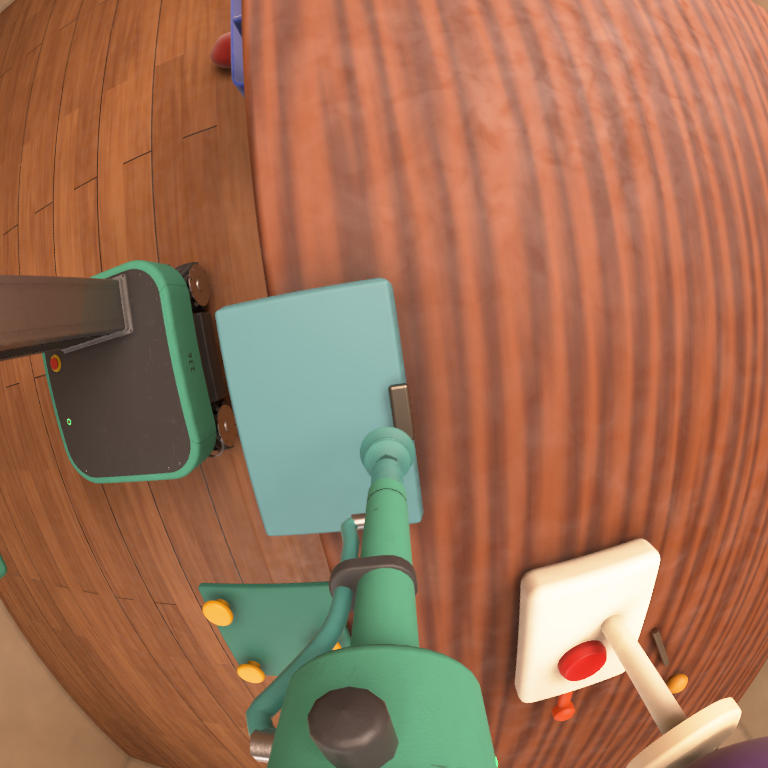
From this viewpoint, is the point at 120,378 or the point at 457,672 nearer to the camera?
the point at 457,672

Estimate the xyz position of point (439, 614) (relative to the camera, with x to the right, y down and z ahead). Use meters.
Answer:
(0.061, 0.252, 0.371)

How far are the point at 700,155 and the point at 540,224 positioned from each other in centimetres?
24.2

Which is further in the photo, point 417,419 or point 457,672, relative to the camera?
point 417,419

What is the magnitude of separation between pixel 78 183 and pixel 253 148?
1260 mm

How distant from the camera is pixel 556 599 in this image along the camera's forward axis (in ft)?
1.019

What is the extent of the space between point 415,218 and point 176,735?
3029 millimetres

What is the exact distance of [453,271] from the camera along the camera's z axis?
0.999ft

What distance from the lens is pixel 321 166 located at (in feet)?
0.947

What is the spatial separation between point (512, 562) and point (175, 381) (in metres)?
0.773

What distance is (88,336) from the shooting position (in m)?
0.670

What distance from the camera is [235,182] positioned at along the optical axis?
0.951 m

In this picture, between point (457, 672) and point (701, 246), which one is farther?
point (701, 246)

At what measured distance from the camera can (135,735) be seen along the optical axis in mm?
1575

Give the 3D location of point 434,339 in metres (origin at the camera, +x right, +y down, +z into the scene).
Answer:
(0.041, -0.037, 0.315)

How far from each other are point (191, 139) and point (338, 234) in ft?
3.410

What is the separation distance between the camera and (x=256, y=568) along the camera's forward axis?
1.183 meters

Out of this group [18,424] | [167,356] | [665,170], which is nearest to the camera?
[665,170]

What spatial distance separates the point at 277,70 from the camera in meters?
0.268

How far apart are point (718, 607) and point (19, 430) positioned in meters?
2.208

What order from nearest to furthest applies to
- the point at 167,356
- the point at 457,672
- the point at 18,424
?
1. the point at 457,672
2. the point at 167,356
3. the point at 18,424

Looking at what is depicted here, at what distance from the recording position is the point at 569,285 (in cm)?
30.4

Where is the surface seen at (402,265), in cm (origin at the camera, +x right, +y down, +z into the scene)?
(1.5, -9.6, 30.4)
